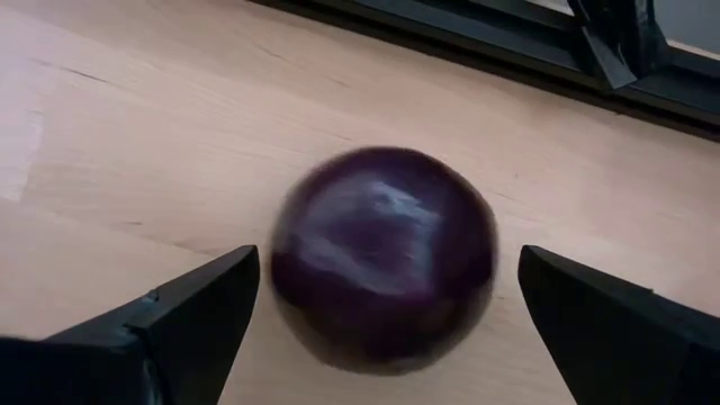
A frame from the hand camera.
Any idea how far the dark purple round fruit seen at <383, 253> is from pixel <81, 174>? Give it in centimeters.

It's about 12.7 centimeters.

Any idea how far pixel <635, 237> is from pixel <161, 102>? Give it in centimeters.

It's about 19.2 centimeters.

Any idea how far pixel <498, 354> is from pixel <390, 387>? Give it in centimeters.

It's about 4.3 centimeters.

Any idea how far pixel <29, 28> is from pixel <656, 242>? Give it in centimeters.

It's about 25.8 centimeters.

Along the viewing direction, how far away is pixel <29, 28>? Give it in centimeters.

Its depth is about 14.2 centimeters.

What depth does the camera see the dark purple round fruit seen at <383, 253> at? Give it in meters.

The depth is 0.089 meters.

